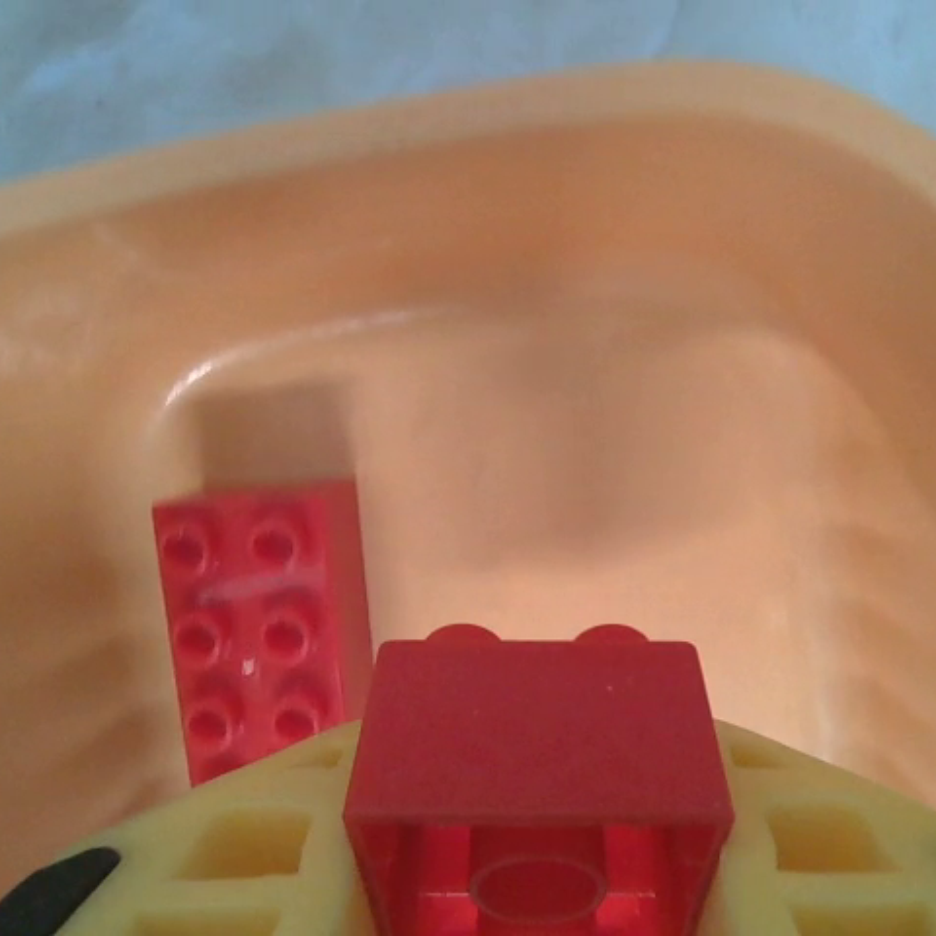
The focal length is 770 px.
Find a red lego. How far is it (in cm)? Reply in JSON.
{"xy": [539, 790], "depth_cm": 5.8}
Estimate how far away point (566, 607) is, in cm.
15.3
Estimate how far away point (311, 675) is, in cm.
13.6
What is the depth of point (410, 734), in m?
0.06
